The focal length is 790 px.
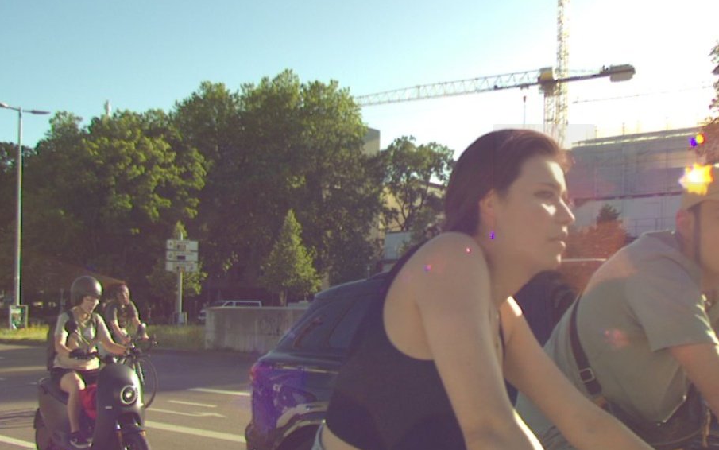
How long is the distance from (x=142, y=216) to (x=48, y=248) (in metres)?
8.25

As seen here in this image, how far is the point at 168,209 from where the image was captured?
64092 millimetres

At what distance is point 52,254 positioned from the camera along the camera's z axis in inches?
2513

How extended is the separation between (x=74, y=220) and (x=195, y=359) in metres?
50.7

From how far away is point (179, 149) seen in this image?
7361 cm

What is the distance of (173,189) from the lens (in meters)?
66.7

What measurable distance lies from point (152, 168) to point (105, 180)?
3.98 m

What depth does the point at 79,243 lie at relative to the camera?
202 feet

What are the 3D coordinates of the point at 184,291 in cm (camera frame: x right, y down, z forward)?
(-1054, 391, 4742)

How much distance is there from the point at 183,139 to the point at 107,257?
12.3 metres

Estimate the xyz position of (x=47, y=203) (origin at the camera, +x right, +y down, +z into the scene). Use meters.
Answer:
(-25.12, -1.62, 63.67)

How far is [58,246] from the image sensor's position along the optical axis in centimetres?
6072

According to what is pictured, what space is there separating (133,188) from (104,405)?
63.4 m

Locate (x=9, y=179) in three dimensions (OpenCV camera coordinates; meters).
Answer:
(-34.10, -4.29, 77.20)

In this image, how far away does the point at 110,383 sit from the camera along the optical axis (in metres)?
6.23

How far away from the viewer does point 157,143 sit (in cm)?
6683

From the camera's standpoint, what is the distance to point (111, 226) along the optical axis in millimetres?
63892
